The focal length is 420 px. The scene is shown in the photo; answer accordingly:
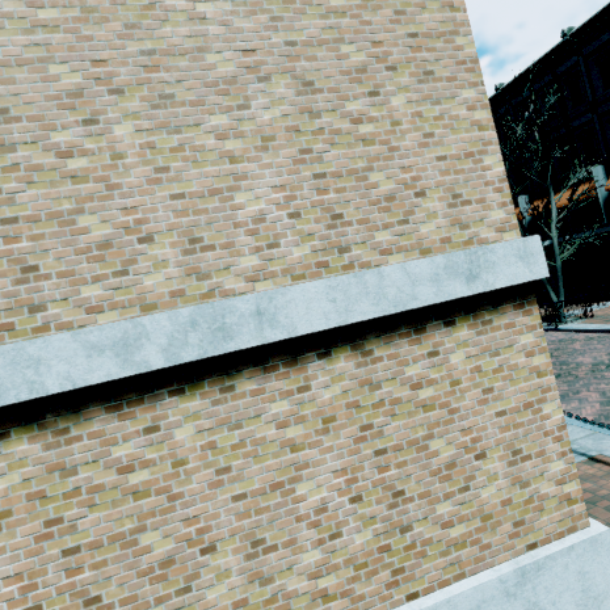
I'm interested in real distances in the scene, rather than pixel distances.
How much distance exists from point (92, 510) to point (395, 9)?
473cm

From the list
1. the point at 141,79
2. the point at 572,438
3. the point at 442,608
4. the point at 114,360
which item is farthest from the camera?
the point at 572,438

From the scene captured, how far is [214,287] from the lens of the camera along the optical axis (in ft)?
10.5

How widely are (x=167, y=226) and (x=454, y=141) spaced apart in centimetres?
263

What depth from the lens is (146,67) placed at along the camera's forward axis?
315cm

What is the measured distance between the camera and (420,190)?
143 inches

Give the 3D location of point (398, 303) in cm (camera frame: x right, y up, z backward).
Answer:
(76, 2, -344)

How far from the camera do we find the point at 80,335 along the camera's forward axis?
290 centimetres

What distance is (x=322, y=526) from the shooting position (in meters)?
3.34

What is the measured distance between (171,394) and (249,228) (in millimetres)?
1379

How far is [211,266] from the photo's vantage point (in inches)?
127

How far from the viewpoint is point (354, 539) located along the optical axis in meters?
3.40

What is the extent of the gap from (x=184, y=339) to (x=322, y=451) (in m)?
1.39

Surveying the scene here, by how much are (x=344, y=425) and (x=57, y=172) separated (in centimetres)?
288

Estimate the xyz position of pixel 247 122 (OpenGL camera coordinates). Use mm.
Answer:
(-465, 1482, -3311)

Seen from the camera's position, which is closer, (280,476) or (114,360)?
(114,360)

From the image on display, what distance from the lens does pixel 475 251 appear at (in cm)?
362

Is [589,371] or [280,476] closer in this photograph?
[280,476]

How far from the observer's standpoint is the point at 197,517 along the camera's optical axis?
3135 mm

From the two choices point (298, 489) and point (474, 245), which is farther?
point (474, 245)

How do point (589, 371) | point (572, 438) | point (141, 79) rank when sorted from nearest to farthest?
point (141, 79) < point (572, 438) < point (589, 371)

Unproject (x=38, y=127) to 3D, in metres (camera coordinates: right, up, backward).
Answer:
(-1.93, 1.29, -2.97)

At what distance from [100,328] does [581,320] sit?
19989 millimetres
